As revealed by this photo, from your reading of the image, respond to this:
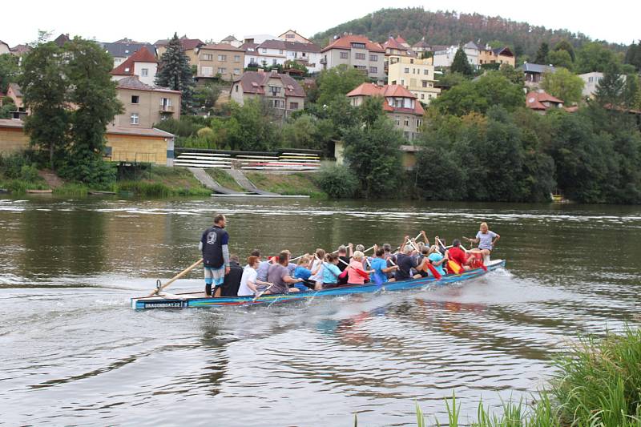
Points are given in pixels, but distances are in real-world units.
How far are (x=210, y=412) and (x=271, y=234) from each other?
24.2m

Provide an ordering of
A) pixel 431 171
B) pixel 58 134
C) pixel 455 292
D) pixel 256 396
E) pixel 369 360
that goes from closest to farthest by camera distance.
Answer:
1. pixel 256 396
2. pixel 369 360
3. pixel 455 292
4. pixel 58 134
5. pixel 431 171

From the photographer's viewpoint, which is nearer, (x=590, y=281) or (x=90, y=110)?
(x=590, y=281)

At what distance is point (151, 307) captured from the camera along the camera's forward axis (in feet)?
53.8

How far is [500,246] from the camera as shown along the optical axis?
3466 centimetres

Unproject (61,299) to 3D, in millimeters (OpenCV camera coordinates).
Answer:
(-6217, 2056, 17281)

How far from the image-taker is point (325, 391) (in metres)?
11.5

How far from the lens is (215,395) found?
11258mm

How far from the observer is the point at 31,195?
5559 cm

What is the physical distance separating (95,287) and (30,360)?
279 inches

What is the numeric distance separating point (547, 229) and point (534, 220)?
7220mm

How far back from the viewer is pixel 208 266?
55.9ft

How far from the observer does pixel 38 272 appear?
21406mm

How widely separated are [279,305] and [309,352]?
14.1 feet

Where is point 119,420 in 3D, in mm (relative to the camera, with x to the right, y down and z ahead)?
(-2784, 2878, 9992)

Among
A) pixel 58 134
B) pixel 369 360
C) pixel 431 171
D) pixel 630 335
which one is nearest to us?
pixel 630 335

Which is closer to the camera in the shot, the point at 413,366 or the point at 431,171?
the point at 413,366

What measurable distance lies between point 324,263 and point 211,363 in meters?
7.11

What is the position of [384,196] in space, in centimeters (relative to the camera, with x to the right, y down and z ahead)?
(670, -177, 7575)

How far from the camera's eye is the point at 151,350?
1347cm

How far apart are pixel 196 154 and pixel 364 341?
6345 cm

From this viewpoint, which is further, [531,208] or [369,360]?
[531,208]

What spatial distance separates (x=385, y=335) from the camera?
15.5 meters
